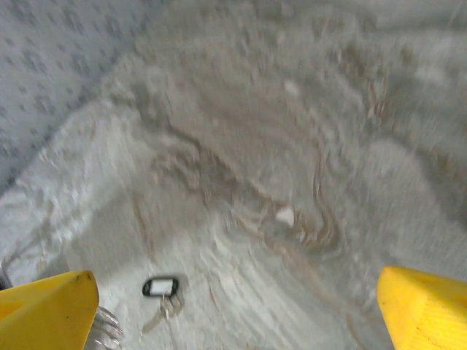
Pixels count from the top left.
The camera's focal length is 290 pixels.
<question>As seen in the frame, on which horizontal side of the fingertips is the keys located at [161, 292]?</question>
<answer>left</answer>
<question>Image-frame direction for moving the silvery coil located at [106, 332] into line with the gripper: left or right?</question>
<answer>right</answer>
